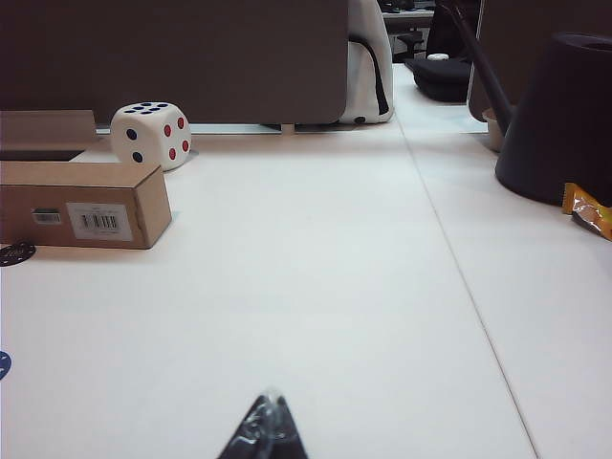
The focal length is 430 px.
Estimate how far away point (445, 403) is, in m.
0.272
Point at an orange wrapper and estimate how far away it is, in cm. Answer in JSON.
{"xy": [588, 209], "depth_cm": 46.0}
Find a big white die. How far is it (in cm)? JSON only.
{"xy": [149, 134], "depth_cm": 58.3}
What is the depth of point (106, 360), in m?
0.309
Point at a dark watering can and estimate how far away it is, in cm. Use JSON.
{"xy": [559, 115], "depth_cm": 47.6}
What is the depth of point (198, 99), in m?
0.728
